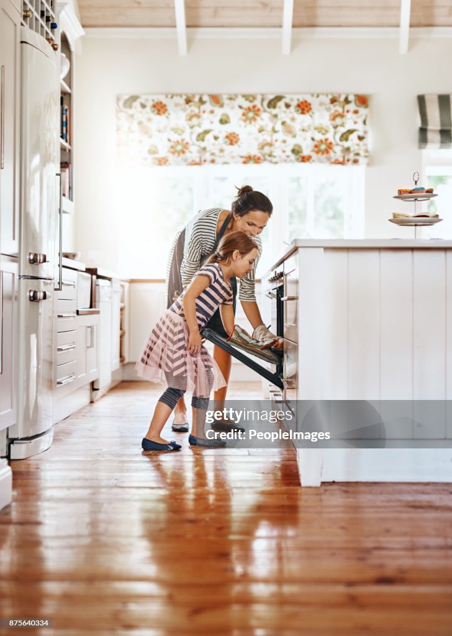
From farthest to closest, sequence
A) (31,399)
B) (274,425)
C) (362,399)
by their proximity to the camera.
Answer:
(274,425), (31,399), (362,399)

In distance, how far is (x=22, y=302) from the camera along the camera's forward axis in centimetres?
229

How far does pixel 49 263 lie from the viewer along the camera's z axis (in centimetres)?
251

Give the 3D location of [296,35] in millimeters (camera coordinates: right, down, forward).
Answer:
(586, -2353, 5023)

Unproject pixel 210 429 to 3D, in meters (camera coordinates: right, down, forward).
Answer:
(-0.07, 0.51, 2.78)

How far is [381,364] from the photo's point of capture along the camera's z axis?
198 cm

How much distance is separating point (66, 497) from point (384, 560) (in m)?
0.95

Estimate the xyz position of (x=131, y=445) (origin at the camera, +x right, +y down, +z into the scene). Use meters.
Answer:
(-0.40, 0.53, 2.52)

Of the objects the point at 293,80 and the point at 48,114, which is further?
the point at 293,80

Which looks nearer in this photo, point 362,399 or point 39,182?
point 362,399

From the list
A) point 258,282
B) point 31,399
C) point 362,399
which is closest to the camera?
point 362,399

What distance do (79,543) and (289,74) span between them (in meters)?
4.49

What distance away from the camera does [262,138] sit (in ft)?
16.3

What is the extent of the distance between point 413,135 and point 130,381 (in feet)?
10.2

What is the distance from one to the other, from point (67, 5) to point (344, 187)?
8.35 feet

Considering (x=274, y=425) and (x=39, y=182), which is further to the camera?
(x=274, y=425)

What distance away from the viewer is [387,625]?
3.45 feet

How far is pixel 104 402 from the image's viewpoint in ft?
12.5

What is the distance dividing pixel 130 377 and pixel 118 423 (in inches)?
81.7

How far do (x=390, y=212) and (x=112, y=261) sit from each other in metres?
2.38

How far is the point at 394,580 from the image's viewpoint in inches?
48.5

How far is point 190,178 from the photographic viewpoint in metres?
5.17

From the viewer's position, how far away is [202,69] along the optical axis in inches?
198
